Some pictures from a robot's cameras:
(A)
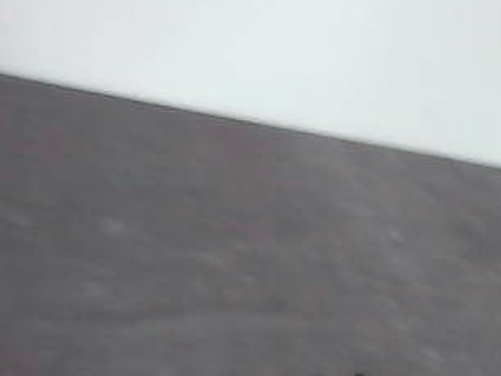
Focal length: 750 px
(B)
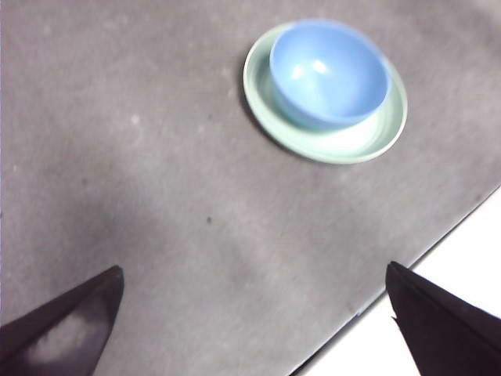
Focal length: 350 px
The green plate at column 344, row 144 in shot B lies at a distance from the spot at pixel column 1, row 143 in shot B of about 35.6 cm.
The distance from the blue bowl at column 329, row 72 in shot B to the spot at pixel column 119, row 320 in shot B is 35.9 cm.
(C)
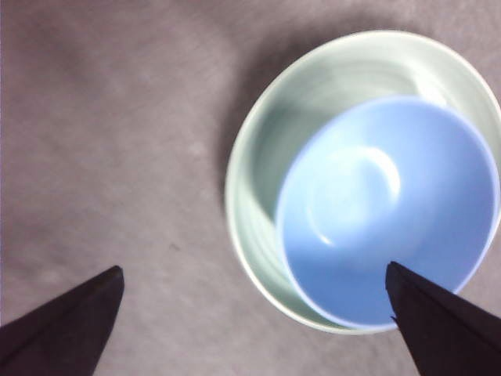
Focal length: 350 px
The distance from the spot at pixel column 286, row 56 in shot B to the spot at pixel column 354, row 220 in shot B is 20.5 cm.
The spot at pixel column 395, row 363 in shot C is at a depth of 29.9 cm.
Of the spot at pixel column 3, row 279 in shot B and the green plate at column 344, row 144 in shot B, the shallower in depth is the spot at pixel column 3, row 279 in shot B.
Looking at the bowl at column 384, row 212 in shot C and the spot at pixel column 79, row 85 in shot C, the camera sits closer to the spot at pixel column 79, row 85 in shot C.
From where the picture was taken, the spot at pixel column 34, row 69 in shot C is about 20.9 cm away.
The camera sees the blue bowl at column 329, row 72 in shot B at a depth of 44.5 cm.
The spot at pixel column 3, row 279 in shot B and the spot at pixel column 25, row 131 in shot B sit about 14.5 cm from each other.
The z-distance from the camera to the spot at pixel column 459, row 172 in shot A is 86.7 cm.
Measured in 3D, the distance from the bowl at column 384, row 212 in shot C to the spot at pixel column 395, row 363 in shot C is 13.8 cm.
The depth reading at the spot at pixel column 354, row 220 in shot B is 37.9 cm.
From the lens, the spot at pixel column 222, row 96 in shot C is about 23.0 cm away.
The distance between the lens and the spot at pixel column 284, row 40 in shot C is 22.9 cm.
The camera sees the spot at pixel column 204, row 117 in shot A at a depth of 77.4 cm.
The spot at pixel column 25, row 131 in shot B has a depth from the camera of 35.2 cm.
